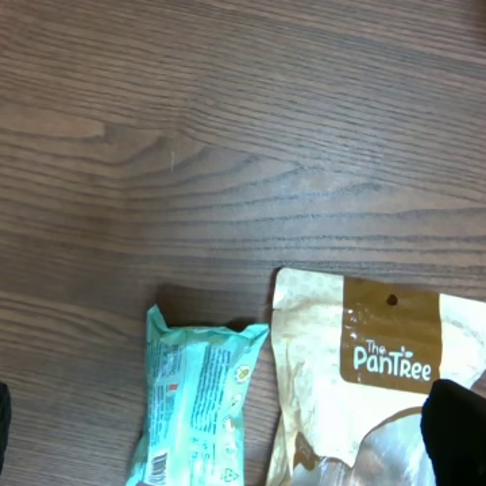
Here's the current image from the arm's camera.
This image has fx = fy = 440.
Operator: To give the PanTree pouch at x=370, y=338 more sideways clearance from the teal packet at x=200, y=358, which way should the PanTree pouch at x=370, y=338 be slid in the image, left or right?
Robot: right
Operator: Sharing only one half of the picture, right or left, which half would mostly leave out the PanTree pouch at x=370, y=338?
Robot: left
